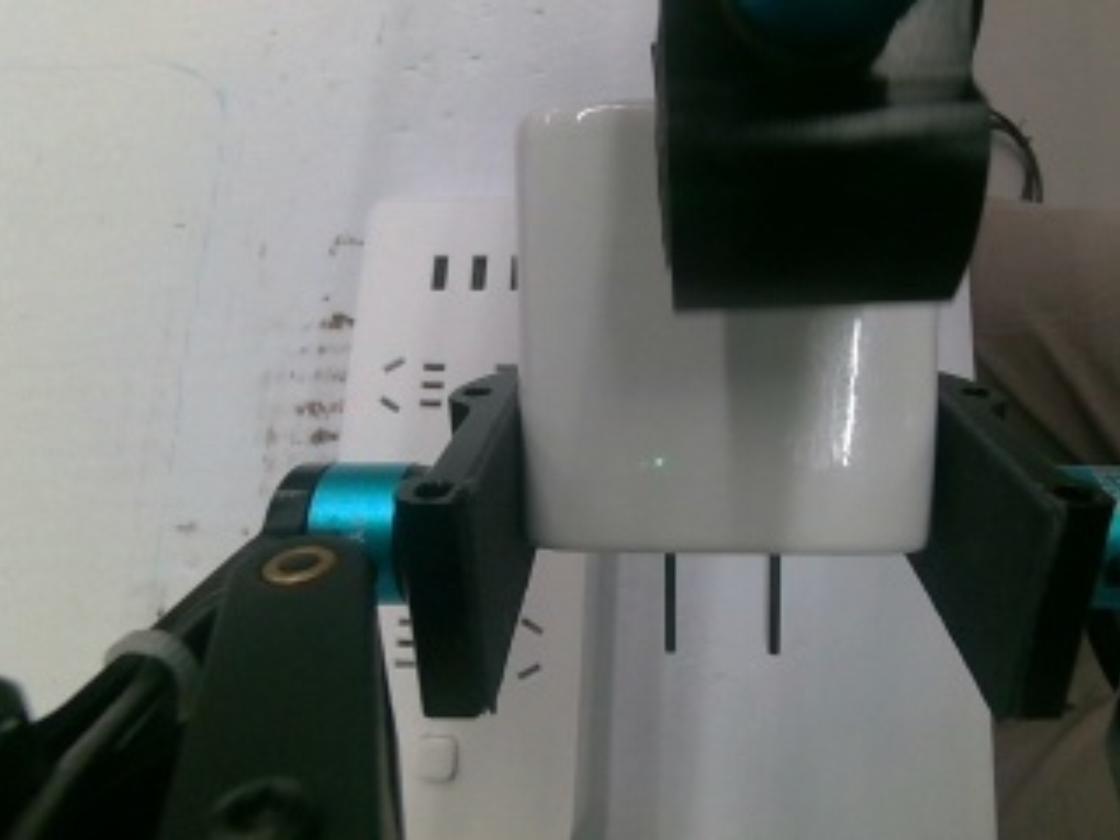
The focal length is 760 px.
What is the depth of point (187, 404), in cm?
29.3
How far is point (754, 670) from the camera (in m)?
0.257
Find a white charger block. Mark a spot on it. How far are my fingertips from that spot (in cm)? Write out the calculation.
Where the fingertips would meet: pixel (716, 470), depth ≈ 11.4 cm
White charger block: pixel (729, 428), depth ≈ 9.3 cm
Ahead = object depth − fingertip depth = 9.3 − 11.4 = -2.1 cm
Right of the fingertips ≈ 0.0 cm
Down from the fingertips ≈ -0.6 cm
Straight-line distance = √(ahead² + right² + down²) = √((-2.1)² + 0.0² + (-0.6)²) = 2.2 cm
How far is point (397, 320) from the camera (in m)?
0.261
